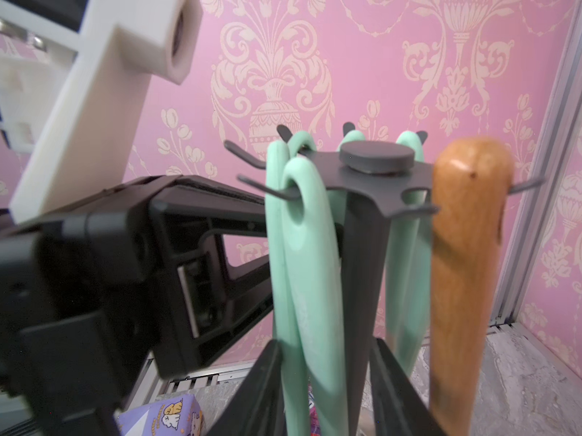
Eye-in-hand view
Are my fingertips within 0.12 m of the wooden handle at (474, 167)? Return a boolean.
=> True
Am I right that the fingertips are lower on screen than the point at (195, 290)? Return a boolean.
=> True
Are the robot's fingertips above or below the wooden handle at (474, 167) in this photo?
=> Below
